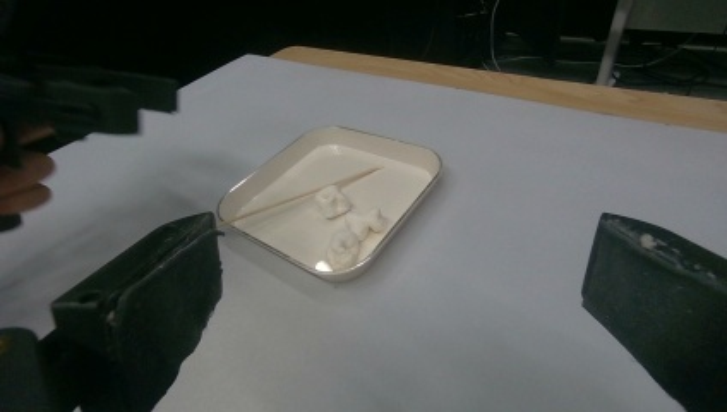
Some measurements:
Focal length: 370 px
the point at 424,388 distance from viewpoint (centimeters):
19.6
Euclidean the point at 684,246–the point at 684,230 (centimeters):
22.9
camera-nearest of the point at 357,263 and the point at 684,246:
point at 684,246
closer: the point at 600,256 or the point at 254,282:
point at 600,256
distance from the point at 357,263 to the point at 600,256 (centimeters):
19.2
measured depth of the point at 690,103 (centimeters):
36.8
the point at 684,230 observed depth (centimeters):
24.0
